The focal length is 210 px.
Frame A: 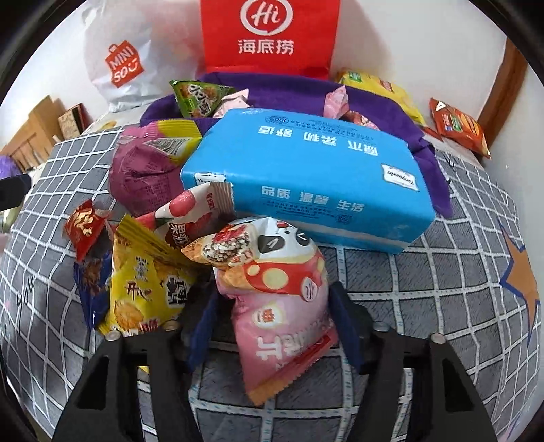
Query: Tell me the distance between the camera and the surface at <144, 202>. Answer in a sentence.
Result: The surface at <144, 202> lies at roughly 12.2 centimeters from the camera.
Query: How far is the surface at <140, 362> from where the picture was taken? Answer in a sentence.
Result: From the lens, the surface at <140, 362> is about 5.7 centimeters away.
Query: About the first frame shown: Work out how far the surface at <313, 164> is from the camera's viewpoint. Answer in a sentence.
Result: From the look of it, the surface at <313, 164> is 10.9 centimeters from the camera.
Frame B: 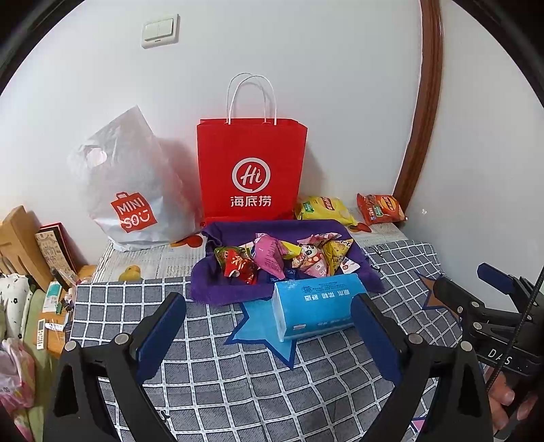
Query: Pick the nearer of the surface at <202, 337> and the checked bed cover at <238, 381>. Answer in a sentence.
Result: Between the surface at <202, 337> and the checked bed cover at <238, 381>, the one that comes first in depth is the checked bed cover at <238, 381>.
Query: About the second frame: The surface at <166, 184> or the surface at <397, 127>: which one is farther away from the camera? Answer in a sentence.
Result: Seen from the camera, of the surface at <166, 184> and the surface at <397, 127> the further one is the surface at <397, 127>.
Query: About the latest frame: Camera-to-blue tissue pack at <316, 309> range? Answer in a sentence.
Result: The distance between the lens and the blue tissue pack at <316, 309> is 29.0 centimeters.
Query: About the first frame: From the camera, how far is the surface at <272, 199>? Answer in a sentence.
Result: Looking through the camera, the surface at <272, 199> is about 11.4 centimeters away.
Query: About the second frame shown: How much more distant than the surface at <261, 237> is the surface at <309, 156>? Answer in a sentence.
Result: The front-to-back separation from the surface at <261, 237> back to the surface at <309, 156> is 16.7 centimeters.
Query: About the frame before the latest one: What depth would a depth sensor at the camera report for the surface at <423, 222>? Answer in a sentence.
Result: The distance from the camera to the surface at <423, 222> is 10.3 centimeters.
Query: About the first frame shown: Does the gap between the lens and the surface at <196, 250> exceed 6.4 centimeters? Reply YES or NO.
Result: YES
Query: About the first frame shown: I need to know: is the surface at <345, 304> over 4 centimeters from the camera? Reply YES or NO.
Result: YES
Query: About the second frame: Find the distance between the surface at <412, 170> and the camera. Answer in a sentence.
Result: Looking through the camera, the surface at <412, 170> is about 59.8 centimeters away.
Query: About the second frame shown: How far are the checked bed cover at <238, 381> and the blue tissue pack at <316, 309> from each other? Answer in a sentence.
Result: A straight line from the checked bed cover at <238, 381> to the blue tissue pack at <316, 309> would be 15.7 centimeters long.
